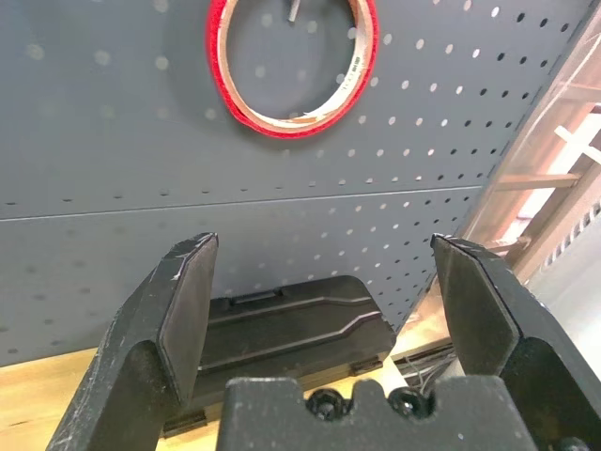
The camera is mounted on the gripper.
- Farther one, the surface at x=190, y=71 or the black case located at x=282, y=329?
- the black case located at x=282, y=329
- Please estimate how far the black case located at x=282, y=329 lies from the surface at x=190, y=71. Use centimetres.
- 18.7 centimetres
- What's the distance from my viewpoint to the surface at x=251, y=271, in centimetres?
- 28.9 centimetres
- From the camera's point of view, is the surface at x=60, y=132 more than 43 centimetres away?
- no
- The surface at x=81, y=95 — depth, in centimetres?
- 17.1 centimetres
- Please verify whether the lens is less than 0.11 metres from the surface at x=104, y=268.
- no
